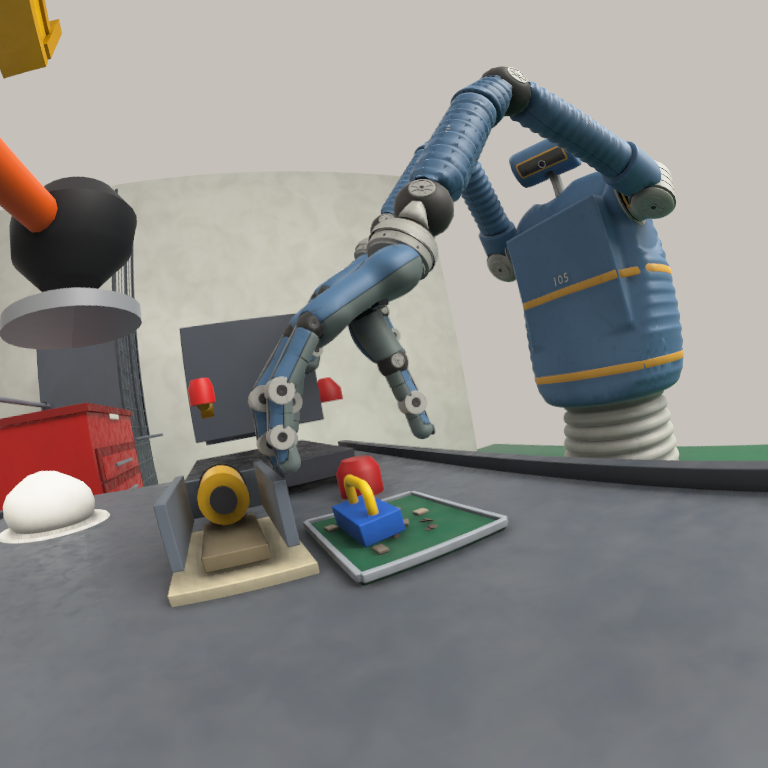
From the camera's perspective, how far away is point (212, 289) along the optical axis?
14.241ft

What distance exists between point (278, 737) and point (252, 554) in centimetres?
24.6

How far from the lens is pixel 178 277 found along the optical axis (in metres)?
4.179

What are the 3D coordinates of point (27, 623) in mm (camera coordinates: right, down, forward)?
(-367, 247, 238)

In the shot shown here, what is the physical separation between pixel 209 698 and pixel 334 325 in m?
0.340

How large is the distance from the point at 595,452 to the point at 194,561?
92.5cm

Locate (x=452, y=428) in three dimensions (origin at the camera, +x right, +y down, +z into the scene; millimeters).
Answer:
(954, 620, 5474)

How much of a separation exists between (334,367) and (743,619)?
4820mm

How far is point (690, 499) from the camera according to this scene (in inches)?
12.57

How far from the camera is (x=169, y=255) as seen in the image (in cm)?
414.6

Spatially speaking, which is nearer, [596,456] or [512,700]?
[512,700]

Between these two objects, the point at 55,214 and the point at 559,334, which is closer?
the point at 55,214

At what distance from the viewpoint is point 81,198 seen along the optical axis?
0.683 ft

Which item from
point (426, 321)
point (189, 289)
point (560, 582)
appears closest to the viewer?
point (560, 582)

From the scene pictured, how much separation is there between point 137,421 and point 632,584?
11.121 feet

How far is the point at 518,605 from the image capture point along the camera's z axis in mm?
247

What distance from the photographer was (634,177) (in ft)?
2.241

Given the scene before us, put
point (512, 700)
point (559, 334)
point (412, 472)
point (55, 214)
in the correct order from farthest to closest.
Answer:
point (559, 334) > point (412, 472) > point (55, 214) > point (512, 700)

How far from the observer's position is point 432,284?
5.584 m

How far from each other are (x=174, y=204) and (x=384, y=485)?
16.397 ft

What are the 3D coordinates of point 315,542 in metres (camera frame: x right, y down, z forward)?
(-0.087, 0.201, 0.473)

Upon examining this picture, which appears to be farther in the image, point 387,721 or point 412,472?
point 412,472

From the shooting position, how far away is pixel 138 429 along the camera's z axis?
9.207 feet
